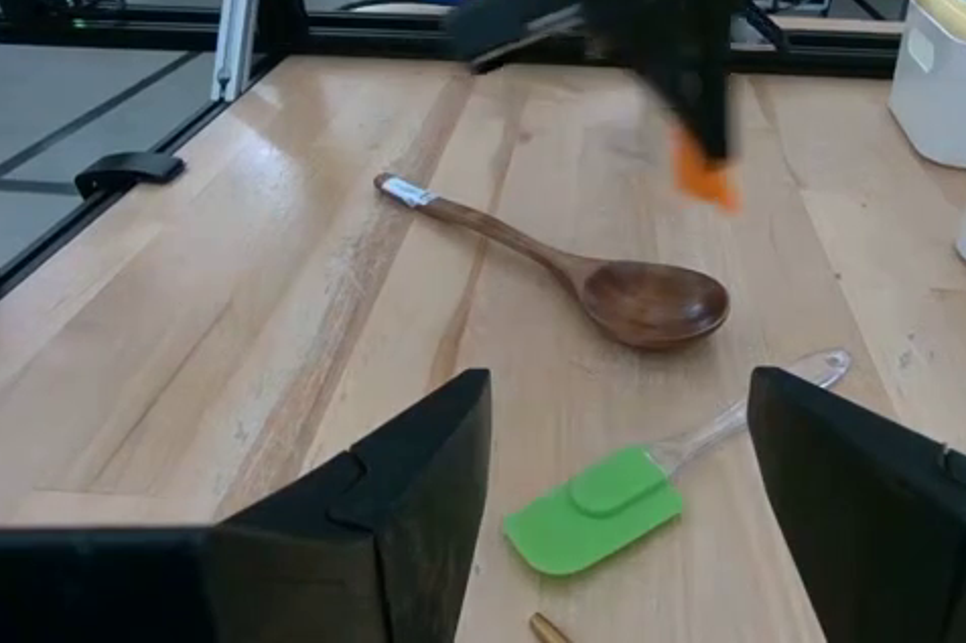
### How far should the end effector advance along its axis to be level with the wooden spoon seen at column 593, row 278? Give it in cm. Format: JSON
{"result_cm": 19.8}

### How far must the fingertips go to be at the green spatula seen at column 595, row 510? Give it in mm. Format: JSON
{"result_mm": 128}

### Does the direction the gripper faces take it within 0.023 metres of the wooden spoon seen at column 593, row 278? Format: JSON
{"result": false}

